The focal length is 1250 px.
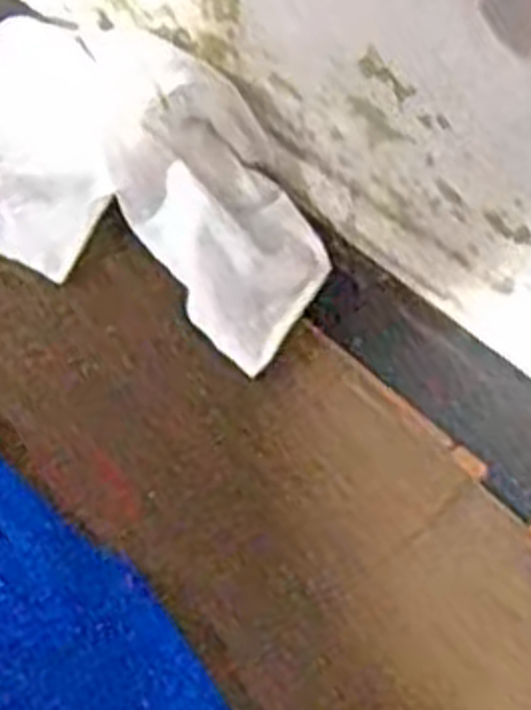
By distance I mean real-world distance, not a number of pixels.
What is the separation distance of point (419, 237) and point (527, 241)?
77mm

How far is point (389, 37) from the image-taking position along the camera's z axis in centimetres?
66.3

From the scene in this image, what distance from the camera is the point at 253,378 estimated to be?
0.71 meters

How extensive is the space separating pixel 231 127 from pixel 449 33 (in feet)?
0.57

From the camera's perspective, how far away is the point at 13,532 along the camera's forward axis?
2.075ft

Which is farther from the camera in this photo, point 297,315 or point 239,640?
point 297,315

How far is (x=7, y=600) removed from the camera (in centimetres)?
61.8

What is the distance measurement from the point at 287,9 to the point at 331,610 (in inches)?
12.78

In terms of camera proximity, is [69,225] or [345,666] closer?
[345,666]

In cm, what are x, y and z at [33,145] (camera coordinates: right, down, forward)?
(-14.2, -12.8, 75.8)

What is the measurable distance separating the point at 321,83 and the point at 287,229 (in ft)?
0.29

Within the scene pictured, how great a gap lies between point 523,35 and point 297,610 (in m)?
0.30

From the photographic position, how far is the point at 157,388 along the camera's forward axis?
701mm

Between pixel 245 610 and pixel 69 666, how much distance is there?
3.82 inches

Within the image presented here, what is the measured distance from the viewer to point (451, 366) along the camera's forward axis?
0.76m

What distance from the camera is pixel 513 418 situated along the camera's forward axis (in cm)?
74.4

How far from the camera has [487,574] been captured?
666mm

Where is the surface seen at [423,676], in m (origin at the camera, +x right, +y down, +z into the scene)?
(0.080, 0.163, 0.638)

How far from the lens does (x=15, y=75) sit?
0.79m

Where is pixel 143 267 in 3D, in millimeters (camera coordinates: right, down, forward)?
(-72, -51, 731)
